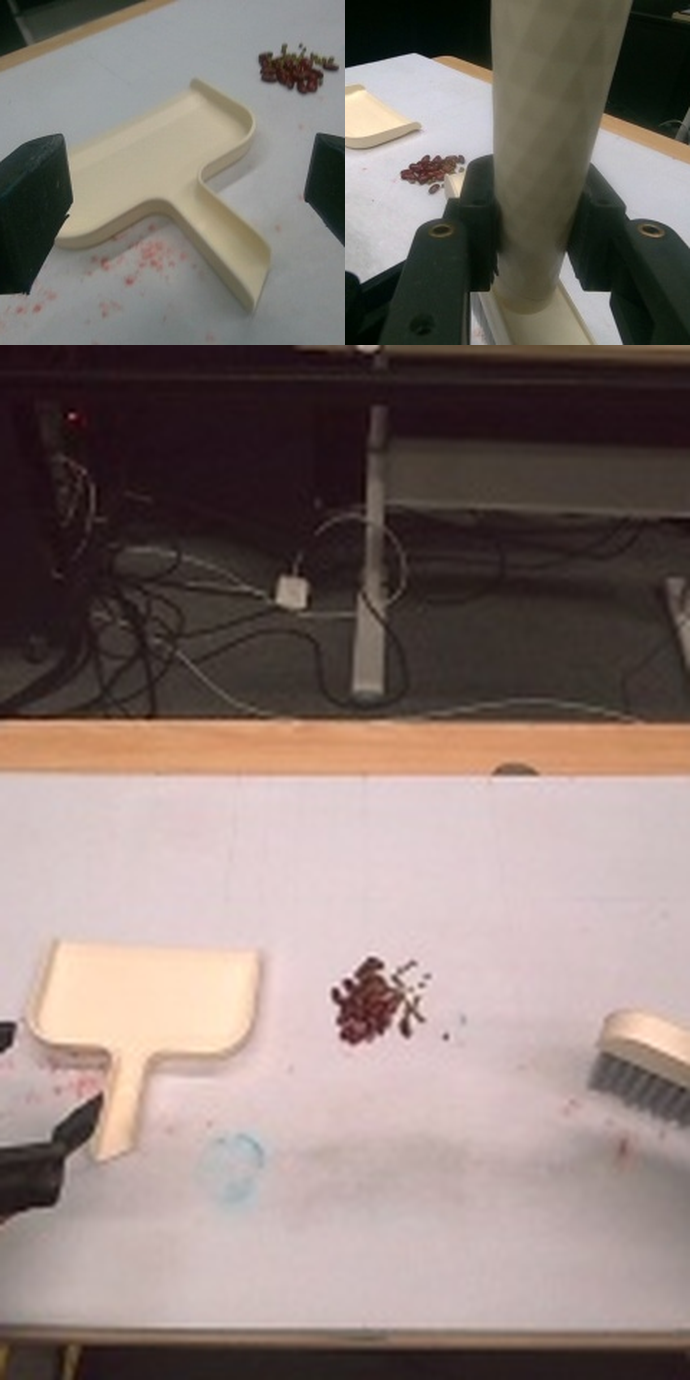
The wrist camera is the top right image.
| the surface at <635, 266> camera distance (meters) | 0.07 |
| camera-to-brush handle at pixel <551, 130> distance (meters) | 0.07 |
| distance the surface at <635, 266> to the brush handle at pixel <551, 130> (meters) | 0.03 |
| 3D dist the surface at <500, 125> to the surface at <588, 184> (meters) | 0.03 |
| the surface at <372, 163>-the surface at <500, 125> closer to camera | surface at <500, 125> |
